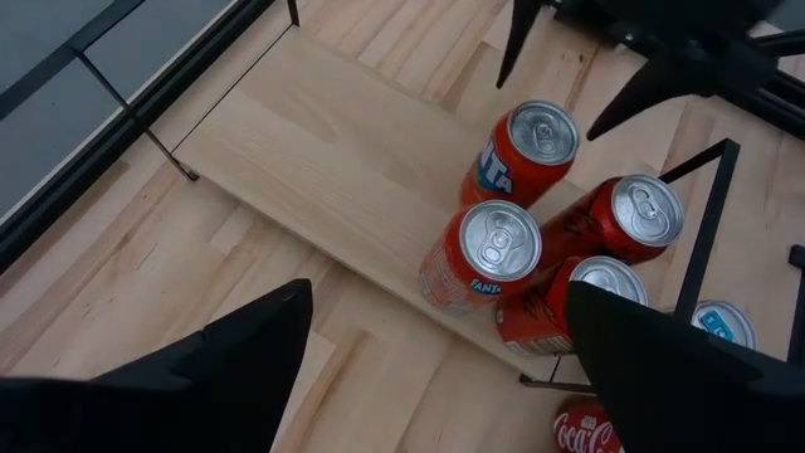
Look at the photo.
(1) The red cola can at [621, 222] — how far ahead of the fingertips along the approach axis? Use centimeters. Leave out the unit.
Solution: 16.7
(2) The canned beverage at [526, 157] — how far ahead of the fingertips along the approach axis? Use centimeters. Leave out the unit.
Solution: 19.3
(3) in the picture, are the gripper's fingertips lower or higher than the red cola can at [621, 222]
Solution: Lower.
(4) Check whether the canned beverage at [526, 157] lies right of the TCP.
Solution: Yep.
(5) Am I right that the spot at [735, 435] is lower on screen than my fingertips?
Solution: Yep.
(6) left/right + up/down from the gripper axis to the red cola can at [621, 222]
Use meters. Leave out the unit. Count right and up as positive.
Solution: (+0.138, -0.034)
